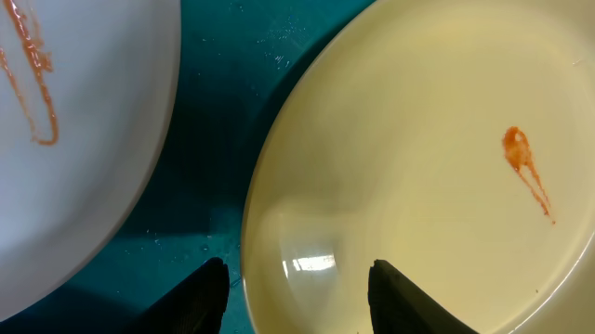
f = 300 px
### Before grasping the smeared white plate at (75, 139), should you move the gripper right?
no

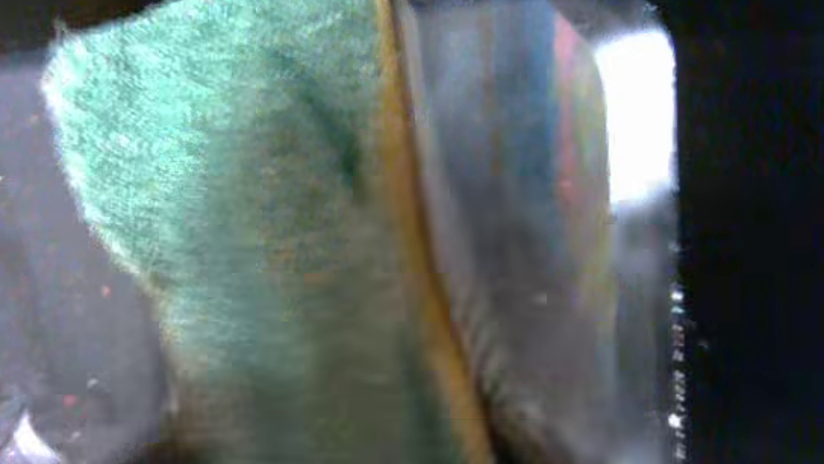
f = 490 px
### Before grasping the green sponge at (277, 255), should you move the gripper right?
no

